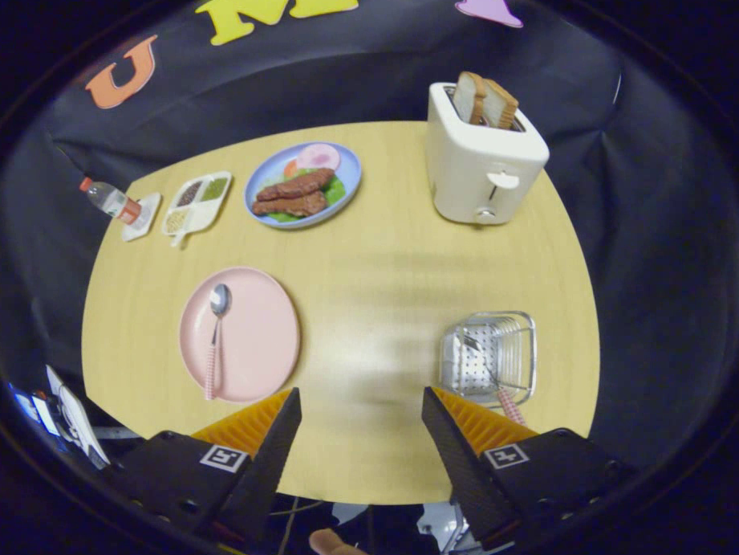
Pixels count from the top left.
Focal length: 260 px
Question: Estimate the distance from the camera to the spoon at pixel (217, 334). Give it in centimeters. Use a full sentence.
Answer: From the viewpoint of this photo, the spoon at pixel (217, 334) is 32.7 cm away.

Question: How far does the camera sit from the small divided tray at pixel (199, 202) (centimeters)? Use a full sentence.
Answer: The distance between the camera and the small divided tray at pixel (199, 202) comes out to 41.5 cm.

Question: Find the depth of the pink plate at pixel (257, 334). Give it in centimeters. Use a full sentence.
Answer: The distance between the lens and the pink plate at pixel (257, 334) is 32.4 cm.

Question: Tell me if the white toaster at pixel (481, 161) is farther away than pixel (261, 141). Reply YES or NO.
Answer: NO

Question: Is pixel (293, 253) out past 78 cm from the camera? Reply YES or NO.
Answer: NO

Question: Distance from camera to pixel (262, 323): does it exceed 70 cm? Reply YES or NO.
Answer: NO

